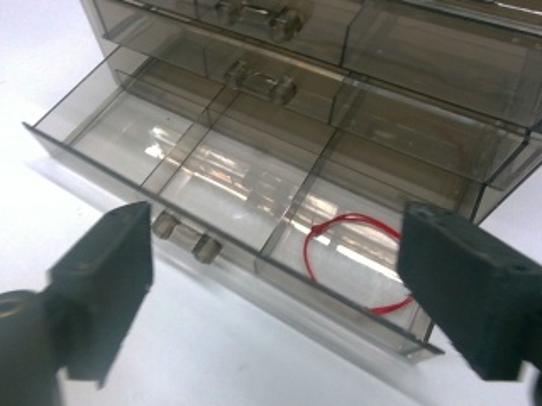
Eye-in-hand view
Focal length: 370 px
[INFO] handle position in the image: <185, 237>
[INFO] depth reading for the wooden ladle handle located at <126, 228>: not in the image
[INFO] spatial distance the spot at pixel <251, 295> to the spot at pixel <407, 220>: 9.9 centimetres
